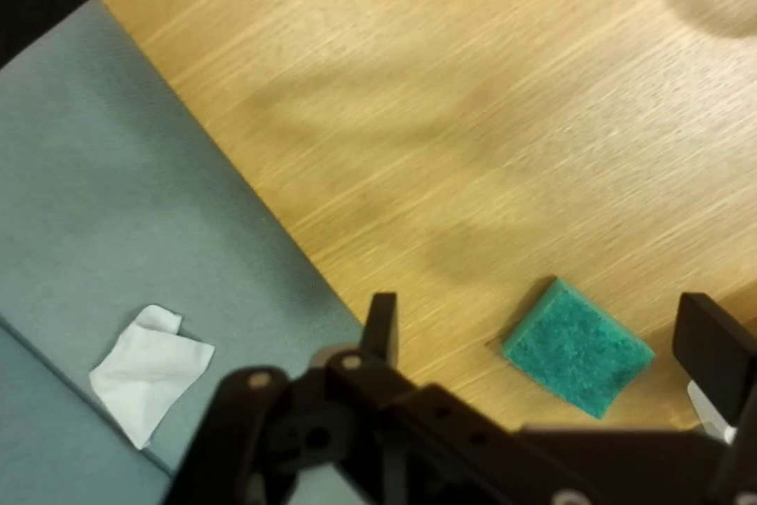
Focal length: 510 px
Find which of the white tissue seen at (151, 372) and the tan wooden table seen at (406, 176) lies farther from the camera.
white tissue

How wide is the white tissue seen at (151, 372) from the gripper's point of view? Give it in inches.
3.9

What's the grasp width for the sponge seen at (578, 351)? Give it in inches.
3.5

Estimate the camera's range to the sponge seen at (578, 351). Give it in inches.
13.4

